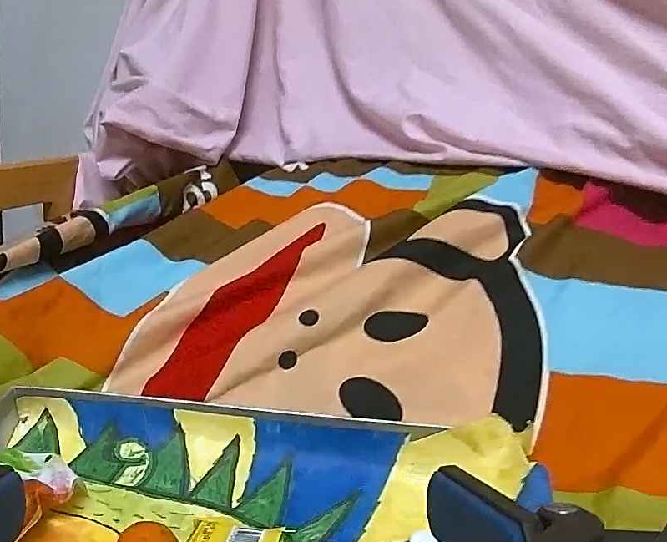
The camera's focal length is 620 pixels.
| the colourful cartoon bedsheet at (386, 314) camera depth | 46.0 cm |
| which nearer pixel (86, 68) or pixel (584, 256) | pixel (584, 256) |
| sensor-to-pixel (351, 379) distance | 42.9 cm |
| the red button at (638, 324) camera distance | can't see any red button |
